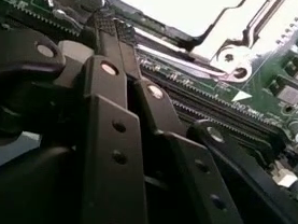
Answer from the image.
- How much farther from the camera is pixel 277,109 than pixel 120,182? No need to be exact.
- About 12 cm.
- How much farther from the camera is pixel 94,15 than pixel 97,122? No need to be exact.
- About 6 cm.
- How much farther from the camera is pixel 8,136 than pixel 118,223? No need to be exact.
- About 4 cm.
- Report the depth value at pixel 131,32. No need to be exact.
- About 15 cm.
- Calculate the distance from pixel 277,109 to pixel 120,182. No need to be exact.
- About 14 cm.
- Pixel 8,136 from pixel 118,223, distance? No need to be exact.
- About 5 cm.
